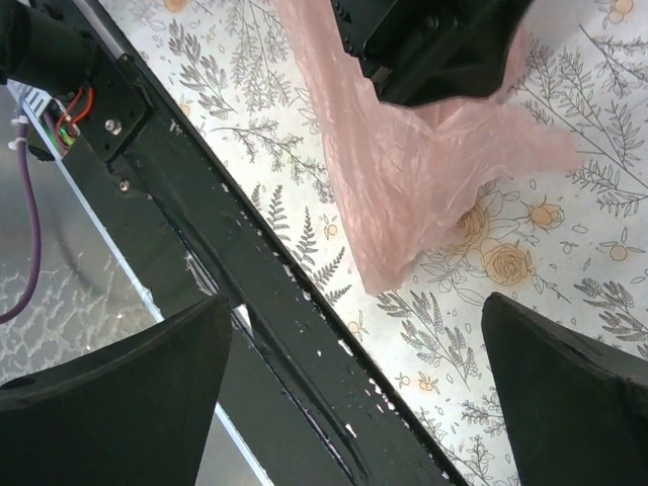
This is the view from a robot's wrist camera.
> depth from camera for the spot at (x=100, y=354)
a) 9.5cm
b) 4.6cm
a
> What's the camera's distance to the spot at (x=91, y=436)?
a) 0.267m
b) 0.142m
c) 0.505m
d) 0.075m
d
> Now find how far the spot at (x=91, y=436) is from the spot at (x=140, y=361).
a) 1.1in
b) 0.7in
b
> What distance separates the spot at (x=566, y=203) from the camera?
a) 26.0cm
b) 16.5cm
a
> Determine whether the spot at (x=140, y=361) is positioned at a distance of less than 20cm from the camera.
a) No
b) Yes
b
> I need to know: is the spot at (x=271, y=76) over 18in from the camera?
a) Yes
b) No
b
